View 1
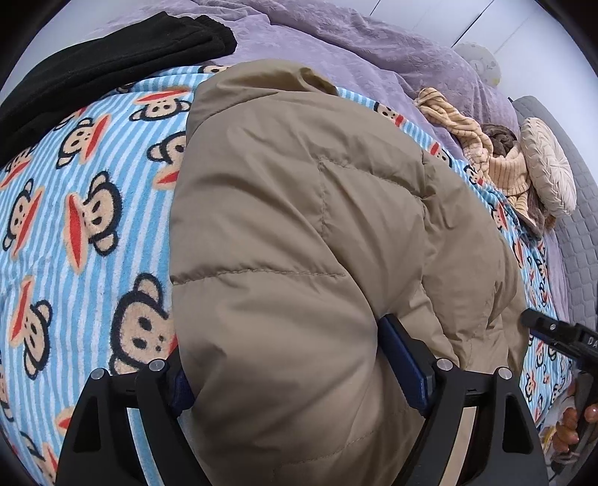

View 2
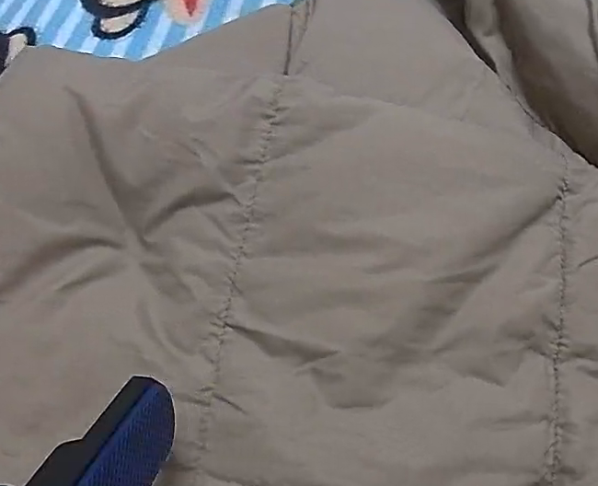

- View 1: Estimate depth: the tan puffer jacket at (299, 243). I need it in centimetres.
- About 7.9 cm.
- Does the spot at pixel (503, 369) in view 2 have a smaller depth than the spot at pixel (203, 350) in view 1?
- No.
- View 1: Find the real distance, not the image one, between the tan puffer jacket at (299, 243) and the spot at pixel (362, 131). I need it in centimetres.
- About 6.6 cm.
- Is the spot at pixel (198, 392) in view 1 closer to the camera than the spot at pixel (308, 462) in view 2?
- Yes.
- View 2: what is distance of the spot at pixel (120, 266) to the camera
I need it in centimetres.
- About 16.7 cm.
